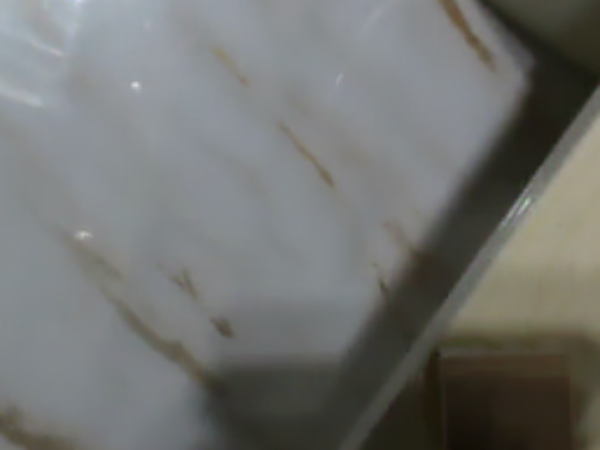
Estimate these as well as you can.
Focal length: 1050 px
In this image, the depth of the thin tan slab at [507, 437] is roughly 0.16m.
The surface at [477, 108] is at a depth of 0.49m.
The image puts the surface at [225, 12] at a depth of 0.47m.
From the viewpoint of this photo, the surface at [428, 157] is 0.49m away.
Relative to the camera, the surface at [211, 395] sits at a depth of 0.49m.
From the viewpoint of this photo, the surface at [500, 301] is 0.23m away.
